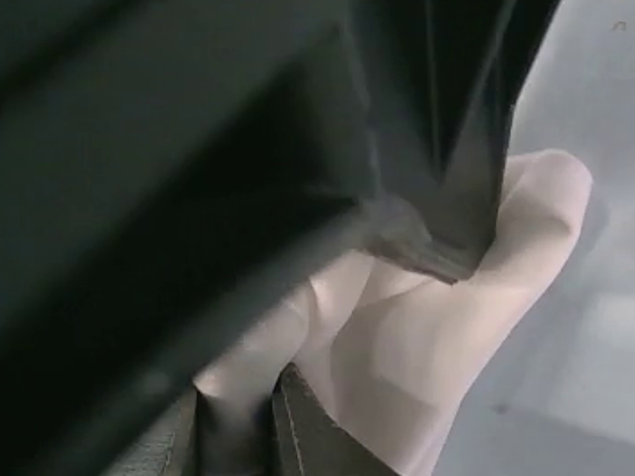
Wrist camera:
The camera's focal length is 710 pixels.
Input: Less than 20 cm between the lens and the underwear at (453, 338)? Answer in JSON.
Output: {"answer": true}
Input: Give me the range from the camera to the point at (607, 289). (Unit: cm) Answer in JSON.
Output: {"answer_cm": 12.0}
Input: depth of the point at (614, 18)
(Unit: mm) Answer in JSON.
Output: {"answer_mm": 117}
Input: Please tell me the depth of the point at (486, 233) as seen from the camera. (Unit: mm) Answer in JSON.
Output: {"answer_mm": 120}
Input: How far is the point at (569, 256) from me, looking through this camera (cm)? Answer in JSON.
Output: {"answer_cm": 12.3}
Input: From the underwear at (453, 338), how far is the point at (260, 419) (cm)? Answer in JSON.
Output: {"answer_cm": 3.8}
